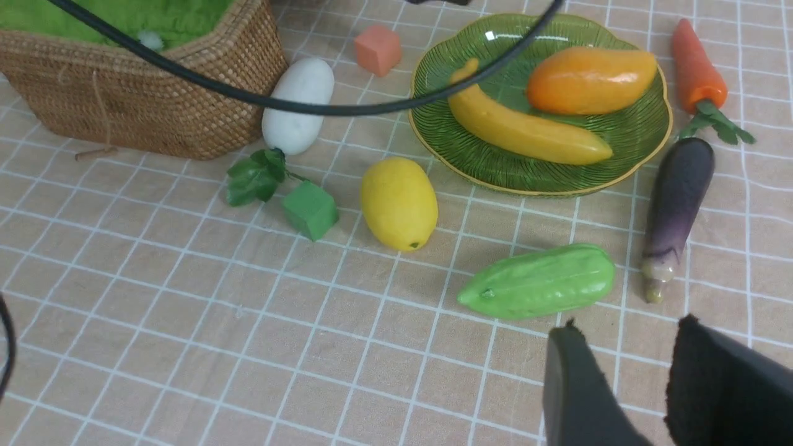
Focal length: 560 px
For a robot that picked up the gourd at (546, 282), which way would it carry it to reach the eggplant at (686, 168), left or right in the frame? Answer in JSON. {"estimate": "right"}
Assess: is the gourd narrow enough for a finger spread of 3.6 centimetres? Answer in JSON. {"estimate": false}
can you tell me if the eggplant is down or up from the gourd in the picture? Answer in JSON. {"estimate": "up"}
When the green plate at (634, 129) is moved to the gourd, is the motion up or down in the image? Answer in JSON. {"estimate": "down"}
